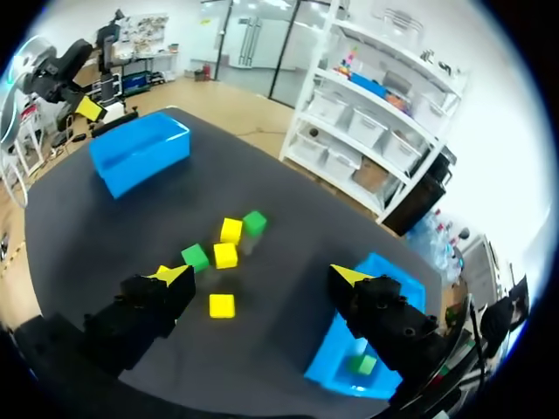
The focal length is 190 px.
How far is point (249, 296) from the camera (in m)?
0.249
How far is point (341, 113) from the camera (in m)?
1.223
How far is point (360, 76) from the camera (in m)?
0.966
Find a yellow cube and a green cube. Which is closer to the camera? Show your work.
Yellow cube: pixel (222, 303), depth ≈ 20.6 cm
Green cube: pixel (255, 222), depth ≈ 30.7 cm
Comparison: 20.6 < 30.7
Closer: yellow cube
